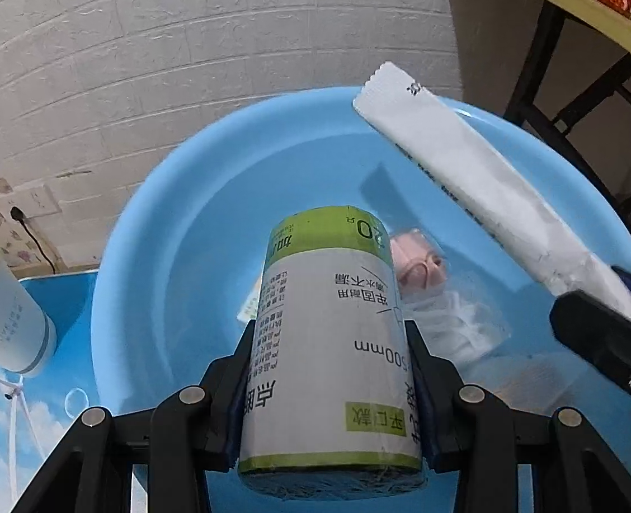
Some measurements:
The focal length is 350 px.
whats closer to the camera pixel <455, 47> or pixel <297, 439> pixel <297, 439>
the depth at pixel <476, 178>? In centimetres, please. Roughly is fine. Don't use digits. ten centimetres
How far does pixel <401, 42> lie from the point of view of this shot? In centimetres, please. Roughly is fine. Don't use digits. forty-eight centimetres
